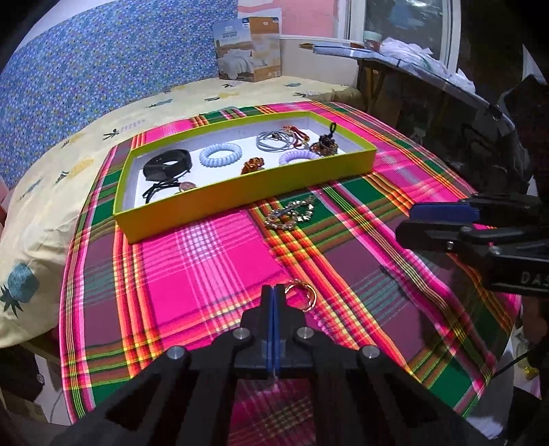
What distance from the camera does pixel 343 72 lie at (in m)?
1.001

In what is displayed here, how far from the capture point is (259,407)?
0.085 metres

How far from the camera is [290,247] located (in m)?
0.158

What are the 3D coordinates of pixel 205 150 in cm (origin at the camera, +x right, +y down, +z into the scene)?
(-8.6, -11.0, 24.9)

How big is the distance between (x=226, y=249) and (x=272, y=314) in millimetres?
74

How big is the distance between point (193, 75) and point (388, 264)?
1.679 meters

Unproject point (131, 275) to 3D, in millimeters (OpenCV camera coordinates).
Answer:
(-109, 31, 137)

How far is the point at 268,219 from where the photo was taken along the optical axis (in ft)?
0.563

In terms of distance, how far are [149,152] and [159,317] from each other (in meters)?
0.224

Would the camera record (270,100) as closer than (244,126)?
No

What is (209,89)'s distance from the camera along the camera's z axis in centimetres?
101.4

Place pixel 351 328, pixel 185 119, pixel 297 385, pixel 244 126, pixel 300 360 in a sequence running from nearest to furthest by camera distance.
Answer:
pixel 300 360
pixel 297 385
pixel 351 328
pixel 244 126
pixel 185 119

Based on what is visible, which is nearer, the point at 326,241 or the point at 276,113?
the point at 326,241

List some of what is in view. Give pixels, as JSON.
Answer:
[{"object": "gold ring", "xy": [302, 297]}]

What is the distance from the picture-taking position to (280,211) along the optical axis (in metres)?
0.180

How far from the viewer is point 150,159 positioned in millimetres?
241

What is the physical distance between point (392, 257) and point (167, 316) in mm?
174

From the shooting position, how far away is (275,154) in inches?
9.90
